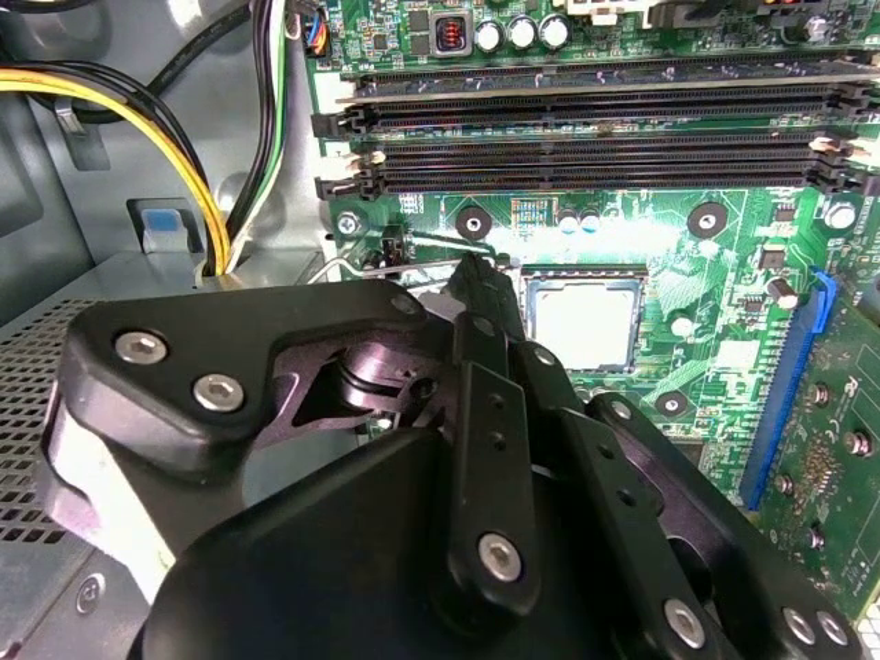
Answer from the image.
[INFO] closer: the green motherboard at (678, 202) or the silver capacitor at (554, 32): silver capacitor
